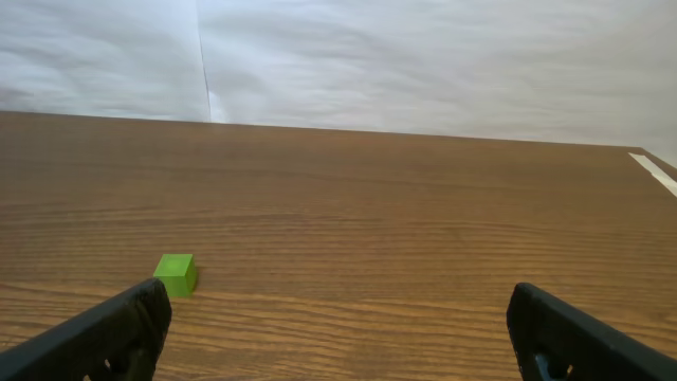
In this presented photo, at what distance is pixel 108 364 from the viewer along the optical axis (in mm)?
76

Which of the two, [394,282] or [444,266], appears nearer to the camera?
[394,282]

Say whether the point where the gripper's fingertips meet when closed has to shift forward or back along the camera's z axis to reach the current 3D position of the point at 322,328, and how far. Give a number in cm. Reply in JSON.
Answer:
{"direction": "forward", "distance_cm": 18.4}

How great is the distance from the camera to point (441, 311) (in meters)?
0.306

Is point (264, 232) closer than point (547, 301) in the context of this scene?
No

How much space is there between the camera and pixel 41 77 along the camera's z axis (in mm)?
599

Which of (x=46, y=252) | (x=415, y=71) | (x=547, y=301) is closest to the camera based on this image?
(x=547, y=301)

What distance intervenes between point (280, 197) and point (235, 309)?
0.582 feet

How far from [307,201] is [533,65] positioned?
446 millimetres

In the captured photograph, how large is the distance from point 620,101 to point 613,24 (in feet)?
0.446

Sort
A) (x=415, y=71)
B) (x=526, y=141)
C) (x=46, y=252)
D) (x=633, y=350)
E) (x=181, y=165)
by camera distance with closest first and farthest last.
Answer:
(x=633, y=350)
(x=46, y=252)
(x=181, y=165)
(x=415, y=71)
(x=526, y=141)

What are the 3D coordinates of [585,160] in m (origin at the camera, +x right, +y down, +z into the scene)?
(0.424, -0.058, 0.587)

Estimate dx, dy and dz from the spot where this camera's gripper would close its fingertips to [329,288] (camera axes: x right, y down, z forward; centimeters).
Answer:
(-0.7, 5.6, 22.1)

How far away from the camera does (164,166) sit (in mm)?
494

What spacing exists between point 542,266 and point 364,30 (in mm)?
421

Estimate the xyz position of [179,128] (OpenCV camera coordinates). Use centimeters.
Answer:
(-27.7, -11.6, 60.8)

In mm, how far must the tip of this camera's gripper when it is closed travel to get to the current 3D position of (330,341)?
195

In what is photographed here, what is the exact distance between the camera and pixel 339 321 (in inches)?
11.44

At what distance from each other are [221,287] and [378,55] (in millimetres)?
439

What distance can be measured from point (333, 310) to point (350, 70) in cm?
42.0

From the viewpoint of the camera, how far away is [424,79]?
0.589m

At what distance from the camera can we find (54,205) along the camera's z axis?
0.405 metres

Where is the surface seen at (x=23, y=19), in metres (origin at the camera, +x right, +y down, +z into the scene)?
(-0.498, -0.278, 0.549)

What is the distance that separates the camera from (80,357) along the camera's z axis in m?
0.067

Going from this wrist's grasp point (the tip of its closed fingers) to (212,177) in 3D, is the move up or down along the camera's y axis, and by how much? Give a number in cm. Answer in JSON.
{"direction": "up", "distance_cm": 5.4}

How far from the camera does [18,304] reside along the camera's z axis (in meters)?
0.288

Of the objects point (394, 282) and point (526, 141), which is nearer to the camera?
point (394, 282)
